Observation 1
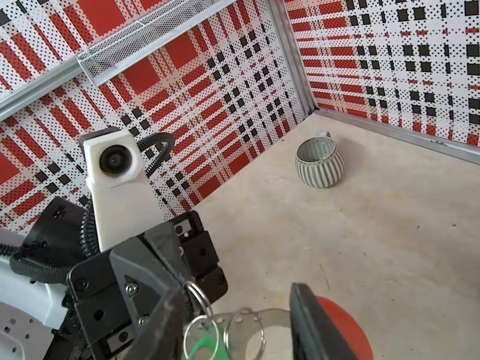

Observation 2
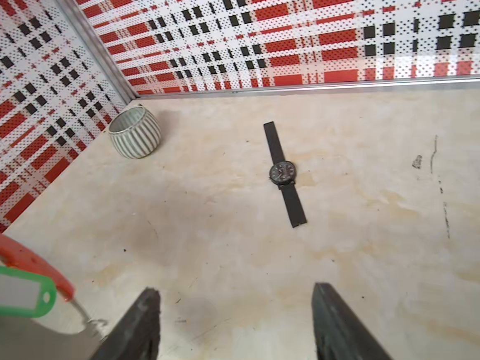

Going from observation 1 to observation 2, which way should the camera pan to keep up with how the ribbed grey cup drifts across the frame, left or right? left
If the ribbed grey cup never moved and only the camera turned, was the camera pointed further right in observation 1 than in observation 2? no
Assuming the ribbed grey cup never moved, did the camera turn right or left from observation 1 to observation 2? right
